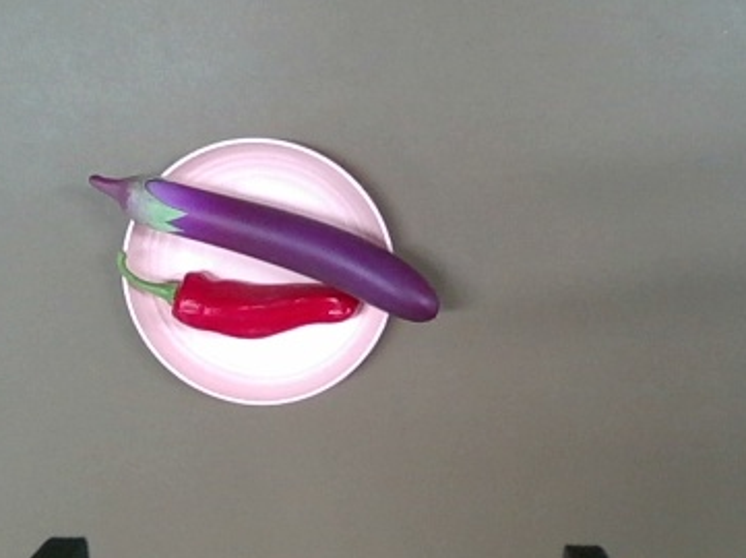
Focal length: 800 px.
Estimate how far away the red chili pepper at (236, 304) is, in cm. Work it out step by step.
Physical span ≈ 14.9 cm
Opposite edges: (139, 290), (341, 320)
Span in the image = sqrt((341 - 139)^2 + (320 - 290)^2) = 204 px
Distance = focal length * physical span / span in the image = 800 * 14.9 / 204 = 58.4 cm
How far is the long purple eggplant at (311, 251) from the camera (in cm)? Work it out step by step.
Physical span ≈ 24.5 cm
Opposite edges: (101, 176), (438, 297)
Span in the image = sqrt((438 - 101)^2 + (297 - 176)^2) = 358 px
Distance = focal length * physical span / span in the image = 800 * 24.5 / 358 = 54.7 cm
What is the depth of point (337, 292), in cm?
58.1
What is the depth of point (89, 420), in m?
0.633
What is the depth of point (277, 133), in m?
0.585
